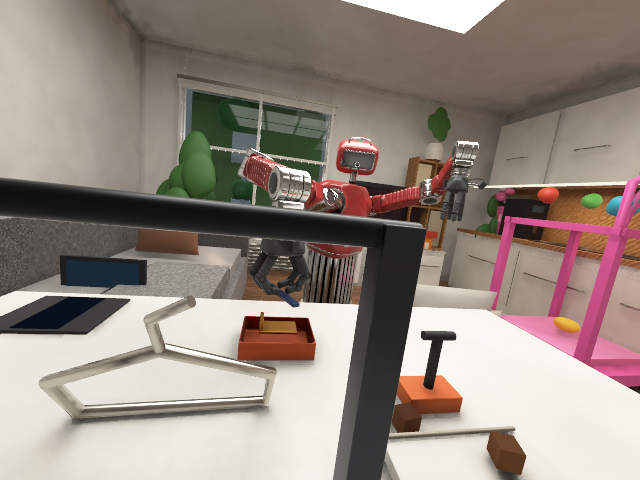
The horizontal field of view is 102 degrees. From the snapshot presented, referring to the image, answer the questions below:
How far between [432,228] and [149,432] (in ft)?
12.531

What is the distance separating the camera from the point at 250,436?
1.220 feet

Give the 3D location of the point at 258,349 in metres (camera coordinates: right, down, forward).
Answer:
(-0.126, 0.224, 0.535)

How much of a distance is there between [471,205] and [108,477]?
15.780 ft

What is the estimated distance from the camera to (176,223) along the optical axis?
18.5 centimetres

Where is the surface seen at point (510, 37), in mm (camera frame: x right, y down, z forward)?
(1689, -1796, 2317)

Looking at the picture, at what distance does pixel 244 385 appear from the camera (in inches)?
18.39

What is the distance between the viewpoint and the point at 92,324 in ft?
1.915

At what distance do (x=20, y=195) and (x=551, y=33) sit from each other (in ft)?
11.243

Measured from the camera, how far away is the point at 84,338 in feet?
1.787

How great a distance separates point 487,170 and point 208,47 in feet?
14.041

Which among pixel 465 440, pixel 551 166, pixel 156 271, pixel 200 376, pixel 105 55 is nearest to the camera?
pixel 465 440

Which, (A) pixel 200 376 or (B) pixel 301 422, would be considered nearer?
(B) pixel 301 422

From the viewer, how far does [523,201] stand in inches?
122.82

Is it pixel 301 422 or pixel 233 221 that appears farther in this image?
pixel 301 422

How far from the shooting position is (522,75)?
2.894 m

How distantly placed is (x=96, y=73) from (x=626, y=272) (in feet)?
15.916

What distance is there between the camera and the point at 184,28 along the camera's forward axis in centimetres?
276.8

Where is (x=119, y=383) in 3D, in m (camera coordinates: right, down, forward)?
(-0.336, 0.241, 0.438)

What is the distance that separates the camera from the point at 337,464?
0.274m

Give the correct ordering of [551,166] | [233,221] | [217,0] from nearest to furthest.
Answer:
[233,221] < [217,0] < [551,166]

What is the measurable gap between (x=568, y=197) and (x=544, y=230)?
44.6cm

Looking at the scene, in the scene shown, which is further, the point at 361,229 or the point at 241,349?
the point at 241,349
